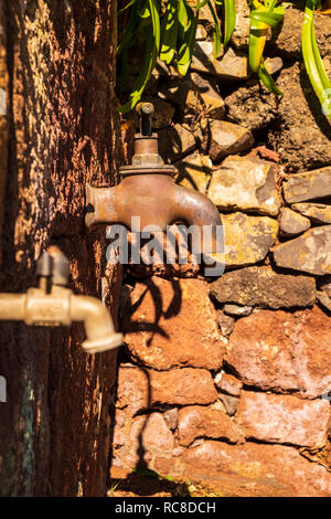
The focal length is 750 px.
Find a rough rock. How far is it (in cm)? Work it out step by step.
Pixel: (264, 288)
Edges: (211, 285), (315, 292)
Size in the image = √((315 − 211)² + (292 − 285)²) = 104 px
Actual size ≈ 12.5 cm
Distance = focal length × actual size ÷ size in the image = 750 × 12.5 ÷ 104 = 90.1 cm
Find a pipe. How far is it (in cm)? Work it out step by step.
Pixel: (152, 196)
Edges: (87, 184), (216, 234)
Size in the image = √((216 − 87)² + (234 − 184)²) = 138 px
Actual size ≈ 11.9 cm
Distance = focal length × actual size ÷ size in the image = 750 × 11.9 ÷ 138 = 64.7 cm
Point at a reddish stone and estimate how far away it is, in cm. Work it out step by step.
Pixel: (163, 388)
Edges: (117, 390), (214, 387)
Size in the image = √((214 − 117)² + (390 − 387)²) = 97 px
Actual size ≈ 11.6 cm
Distance = focal length × actual size ÷ size in the image = 750 × 11.6 ÷ 97 = 89.7 cm
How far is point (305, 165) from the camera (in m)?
0.892
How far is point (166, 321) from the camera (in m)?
0.887
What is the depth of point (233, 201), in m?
0.893
